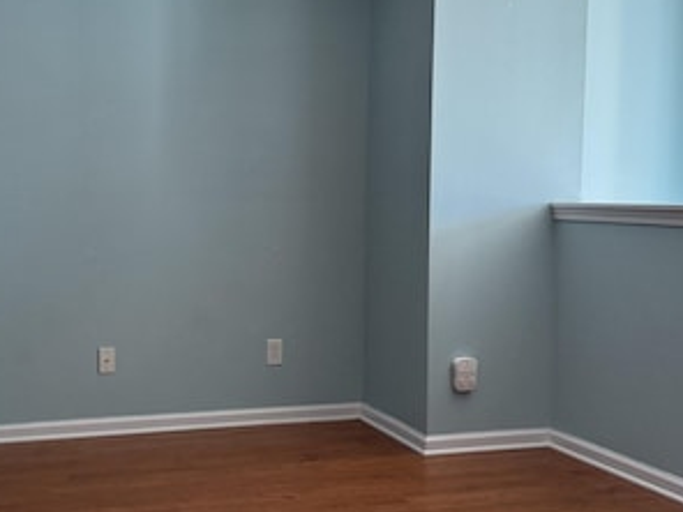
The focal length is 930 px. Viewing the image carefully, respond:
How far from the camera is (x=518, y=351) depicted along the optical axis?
401cm

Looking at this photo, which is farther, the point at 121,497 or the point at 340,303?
the point at 340,303

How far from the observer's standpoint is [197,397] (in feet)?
13.4

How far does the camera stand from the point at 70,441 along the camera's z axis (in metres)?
3.81

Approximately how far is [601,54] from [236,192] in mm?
1937

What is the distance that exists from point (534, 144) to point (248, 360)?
1.54 meters

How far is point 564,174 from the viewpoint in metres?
4.04

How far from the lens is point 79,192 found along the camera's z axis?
12.6ft

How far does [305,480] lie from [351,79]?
183cm

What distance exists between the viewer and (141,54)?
3887 mm

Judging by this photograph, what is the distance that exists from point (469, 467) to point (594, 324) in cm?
76

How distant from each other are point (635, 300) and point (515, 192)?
0.65 metres

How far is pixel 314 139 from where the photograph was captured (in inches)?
165

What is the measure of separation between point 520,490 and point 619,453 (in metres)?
0.50

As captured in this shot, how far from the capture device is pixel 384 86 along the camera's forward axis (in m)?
4.14

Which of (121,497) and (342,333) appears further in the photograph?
(342,333)

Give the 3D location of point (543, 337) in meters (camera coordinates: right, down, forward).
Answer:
(0.84, 0.35, 4.05)

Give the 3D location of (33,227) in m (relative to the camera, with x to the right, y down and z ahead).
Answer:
(-1.29, -0.12, 3.76)

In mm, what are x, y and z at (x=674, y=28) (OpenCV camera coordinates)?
(1624, -1120, 4824)

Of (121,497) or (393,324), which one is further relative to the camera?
(393,324)

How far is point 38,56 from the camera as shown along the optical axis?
146 inches
